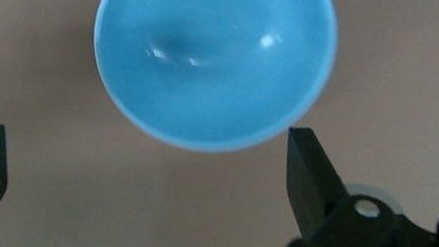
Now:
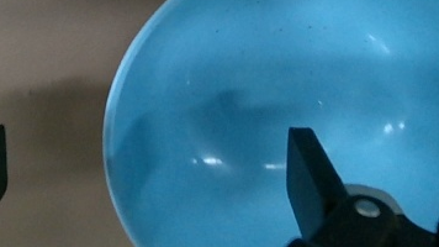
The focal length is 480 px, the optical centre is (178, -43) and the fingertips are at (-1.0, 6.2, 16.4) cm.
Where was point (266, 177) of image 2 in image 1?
[190, 66]
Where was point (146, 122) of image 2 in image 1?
[120, 28]
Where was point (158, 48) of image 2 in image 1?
out of view
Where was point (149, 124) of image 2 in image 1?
[122, 29]
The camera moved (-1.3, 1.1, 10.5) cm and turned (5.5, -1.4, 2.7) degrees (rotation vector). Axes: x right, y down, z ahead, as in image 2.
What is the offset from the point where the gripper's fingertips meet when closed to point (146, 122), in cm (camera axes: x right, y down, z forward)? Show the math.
In image 1: (120, 28)
Lens distortion: small
With the camera's turn undone = (120, 28) rotated by (-5.5, 1.4, -2.7) degrees = (135, 78)
Parallax in y = 78 - 122 = -44 px
Pixels from centre = 78 - (-43) = 121 px
Depth = (focal length · move down - pixels from centre · move ahead) / parallax = (480 · 1.1 - 121 · 10.5) / (-44) = (528 - 1270.5) / (-44) = -742.5 / (-44) = 16.9 cm
Right of the camera = (x - centre x) · depth / focal length = (146 - 178) · 16.9 / 480 = -1.1 cm
Down from the camera = (y - centre y) · depth / focal length = (122 - (-43)) · 16.9 / 480 = 5.8 cm
Offset = (right, down, depth) - fingertips = (-1.1, 5.8, 16.9) - (-1.0, 6.2, 16.4) = (-0.1, -0.4, 0.5) cm
Between the fingers? maybe
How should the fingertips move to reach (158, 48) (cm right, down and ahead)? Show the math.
In image 1: out of view, so can't triangulate
Depth by eye ≈ 16.0 cm
Right of the camera = (x - centre x) · depth / focal length = (158 - 178) · 16.0 / 480 = -0.7 cm
Down from the camera = (y - centre y) · depth / focal length = (48 - (-43)) · 16.0 / 480 = 3.0 cm
Offset = (right, down, depth) - fingertips = (-0.7, 3.0, 16.0) - (-1.0, 6.2, 16.4) = (0.3, -3.2, -0.4) cm
Between the fingers? no
